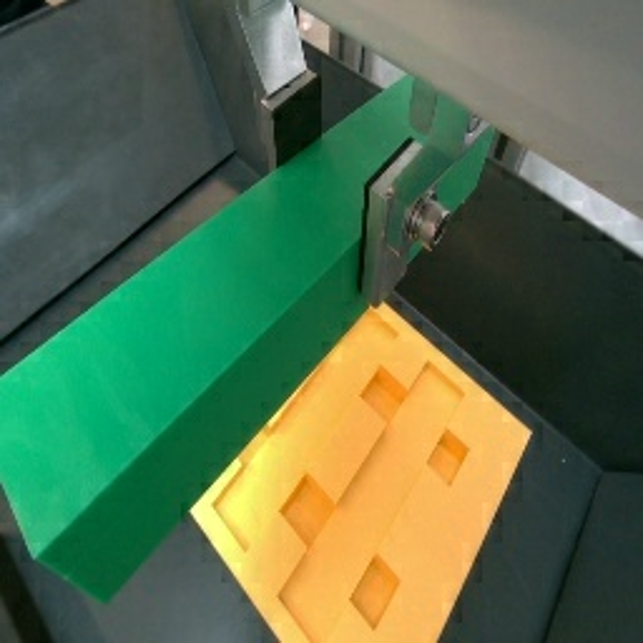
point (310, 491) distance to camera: 33.4 cm.
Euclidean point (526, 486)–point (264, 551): 25.4 cm.
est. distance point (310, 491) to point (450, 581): 12.0 cm.
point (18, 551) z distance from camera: 33.9 cm.
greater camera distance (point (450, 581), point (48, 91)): Point (48, 91).
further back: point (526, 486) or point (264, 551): Point (526, 486).
